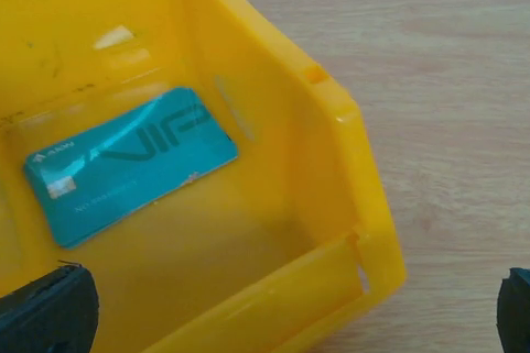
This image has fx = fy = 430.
**Would pulling the yellow bin at [370, 211] to the right bring it closer to the centre of the photo?**
no

**Would a rightward sideways sweep of the gripper, in the camera's view, be the direction that could clip the teal card at [128, 165]?**
no

